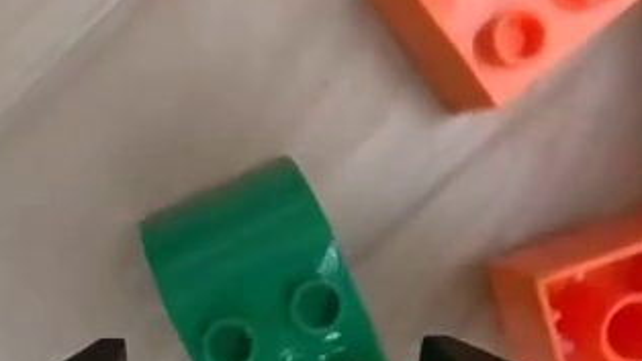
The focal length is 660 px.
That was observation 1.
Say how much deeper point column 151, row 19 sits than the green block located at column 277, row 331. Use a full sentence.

Measured from the camera, point column 151, row 19 sits behind the green block located at column 277, row 331 by 20 mm.

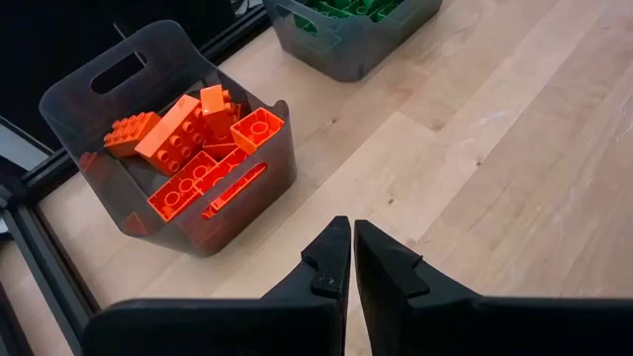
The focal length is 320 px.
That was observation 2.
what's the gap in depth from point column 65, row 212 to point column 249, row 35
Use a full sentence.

With point column 65, row 212 set to zero depth, point column 249, row 35 sits at 83 mm.

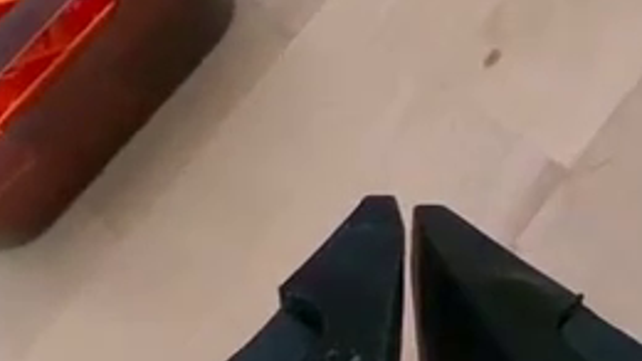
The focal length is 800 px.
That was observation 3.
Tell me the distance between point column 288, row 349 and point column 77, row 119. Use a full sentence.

The straight-line distance between point column 288, row 349 and point column 77, row 119 is 182 mm.

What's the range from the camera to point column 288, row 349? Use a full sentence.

Relative to the camera, point column 288, row 349 sits at a depth of 68 mm.

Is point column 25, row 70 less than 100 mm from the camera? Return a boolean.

False

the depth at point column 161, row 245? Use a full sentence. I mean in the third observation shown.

Point column 161, row 245 sits 248 mm from the camera.

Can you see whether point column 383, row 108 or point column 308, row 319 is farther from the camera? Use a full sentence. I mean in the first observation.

Between point column 383, row 108 and point column 308, row 319, the greater distance from the camera belongs to point column 383, row 108.

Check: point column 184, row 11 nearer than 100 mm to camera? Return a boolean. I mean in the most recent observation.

False

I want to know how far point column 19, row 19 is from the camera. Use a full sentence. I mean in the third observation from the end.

The photo places point column 19, row 19 at a depth of 123 mm.

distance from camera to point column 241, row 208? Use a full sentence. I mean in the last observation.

Looking through the camera, point column 241, row 208 is about 244 mm away.

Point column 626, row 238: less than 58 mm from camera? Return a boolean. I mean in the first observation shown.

False

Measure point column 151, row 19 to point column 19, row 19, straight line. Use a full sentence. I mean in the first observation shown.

Point column 19, row 19 lies at a distance from point column 151, row 19 of about 26 mm.

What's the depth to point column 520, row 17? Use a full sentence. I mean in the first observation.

The camera depth at point column 520, row 17 is 118 mm.

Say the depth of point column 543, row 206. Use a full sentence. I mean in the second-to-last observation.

By my estimate, point column 543, row 206 is 251 mm from the camera.

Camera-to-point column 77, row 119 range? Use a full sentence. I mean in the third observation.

Point column 77, row 119 is at a depth of 233 mm.

